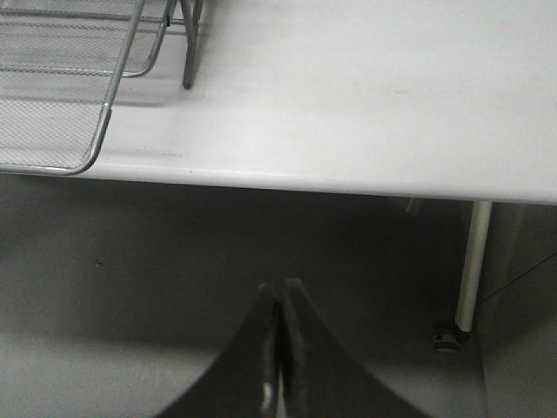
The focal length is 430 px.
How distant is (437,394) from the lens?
0.99m

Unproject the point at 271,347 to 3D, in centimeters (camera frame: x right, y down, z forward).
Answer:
(-0.1, 2.8, 8.1)

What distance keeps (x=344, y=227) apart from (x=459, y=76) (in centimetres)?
72.7

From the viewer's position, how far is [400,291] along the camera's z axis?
3.643 feet

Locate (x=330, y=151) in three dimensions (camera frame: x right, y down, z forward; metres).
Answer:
(0.058, -0.050, 0.454)

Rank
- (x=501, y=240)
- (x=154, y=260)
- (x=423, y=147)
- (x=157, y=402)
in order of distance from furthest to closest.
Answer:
1. (x=154, y=260)
2. (x=157, y=402)
3. (x=501, y=240)
4. (x=423, y=147)

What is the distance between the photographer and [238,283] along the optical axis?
1.13 m

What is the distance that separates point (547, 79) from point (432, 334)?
0.73 metres

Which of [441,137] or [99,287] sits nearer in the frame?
[441,137]

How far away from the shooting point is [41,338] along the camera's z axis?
1069mm

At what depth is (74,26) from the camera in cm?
53.0

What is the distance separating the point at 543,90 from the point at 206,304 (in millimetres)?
872

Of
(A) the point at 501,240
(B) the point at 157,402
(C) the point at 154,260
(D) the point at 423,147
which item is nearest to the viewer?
(D) the point at 423,147

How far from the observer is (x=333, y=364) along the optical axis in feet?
0.24

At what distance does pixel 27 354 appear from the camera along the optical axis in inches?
41.35

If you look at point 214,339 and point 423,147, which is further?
point 214,339

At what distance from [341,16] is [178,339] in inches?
32.96

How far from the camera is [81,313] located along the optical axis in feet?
3.60

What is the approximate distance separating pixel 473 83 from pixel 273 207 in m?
0.78

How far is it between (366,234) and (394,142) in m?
0.75

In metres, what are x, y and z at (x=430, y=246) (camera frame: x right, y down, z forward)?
(0.418, 0.127, 1.164)

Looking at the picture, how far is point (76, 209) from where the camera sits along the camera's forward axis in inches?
48.26
